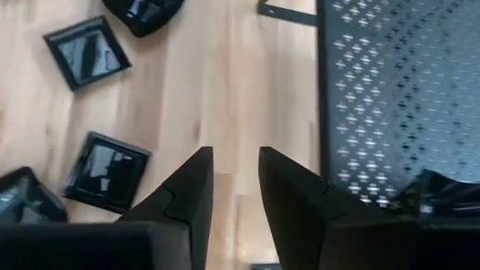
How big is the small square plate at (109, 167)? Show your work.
Actual span ≈ 6.1 cm
Edges: (94, 205), (119, 141)
Apparent span = √((119 − 94)² + (205 − 141)²) = 69 px
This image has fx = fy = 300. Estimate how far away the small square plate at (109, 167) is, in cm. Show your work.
Depth = focal length × actual span ÷ apparent span = 300 × 6.1 ÷ 69 = 26.5 cm
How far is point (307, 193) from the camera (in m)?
0.069
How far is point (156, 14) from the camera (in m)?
0.302
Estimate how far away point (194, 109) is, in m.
0.322
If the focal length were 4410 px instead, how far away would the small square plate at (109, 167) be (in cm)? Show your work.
Depth = focal length × actual span ÷ apparent span = 4410 × 6.1 ÷ 69 = 389.9 cm
